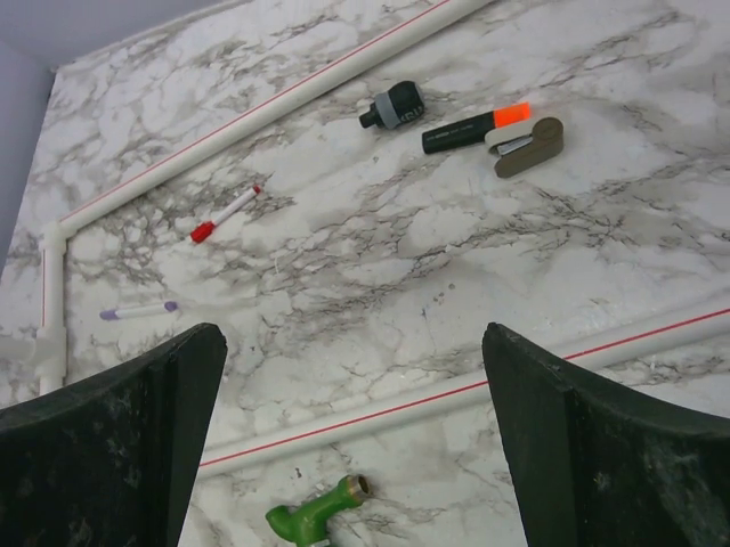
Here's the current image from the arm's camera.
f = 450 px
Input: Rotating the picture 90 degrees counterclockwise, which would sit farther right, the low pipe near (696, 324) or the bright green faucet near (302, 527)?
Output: the bright green faucet
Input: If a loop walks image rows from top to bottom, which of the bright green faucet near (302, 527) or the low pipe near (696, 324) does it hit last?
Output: the bright green faucet
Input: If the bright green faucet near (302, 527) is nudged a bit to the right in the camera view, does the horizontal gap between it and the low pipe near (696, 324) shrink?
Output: yes
